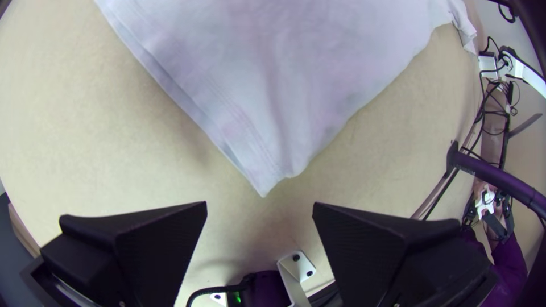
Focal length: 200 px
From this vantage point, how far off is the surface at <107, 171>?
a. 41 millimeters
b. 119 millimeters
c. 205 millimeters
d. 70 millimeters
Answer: b
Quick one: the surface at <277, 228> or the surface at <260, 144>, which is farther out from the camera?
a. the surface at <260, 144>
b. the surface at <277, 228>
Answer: b
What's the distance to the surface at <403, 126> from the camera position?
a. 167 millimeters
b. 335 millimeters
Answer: a
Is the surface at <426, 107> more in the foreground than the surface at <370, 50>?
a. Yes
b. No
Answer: b
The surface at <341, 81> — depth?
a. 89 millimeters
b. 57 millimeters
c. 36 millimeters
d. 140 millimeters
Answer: d
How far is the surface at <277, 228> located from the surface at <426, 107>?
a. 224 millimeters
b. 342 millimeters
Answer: a
